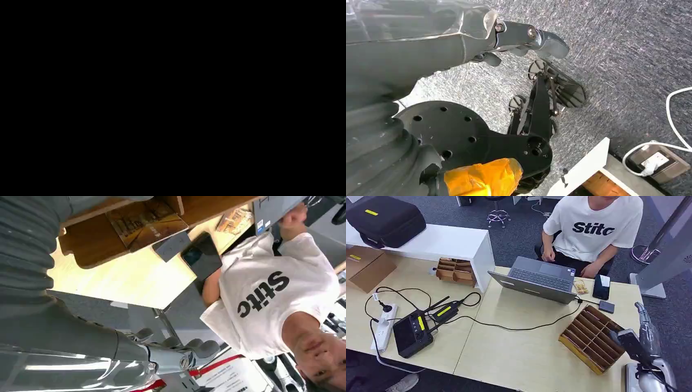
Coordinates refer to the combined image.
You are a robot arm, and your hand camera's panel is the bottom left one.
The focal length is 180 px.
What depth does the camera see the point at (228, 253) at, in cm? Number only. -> 73
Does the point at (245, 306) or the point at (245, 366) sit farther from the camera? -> point at (245, 366)
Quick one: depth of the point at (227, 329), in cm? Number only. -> 75
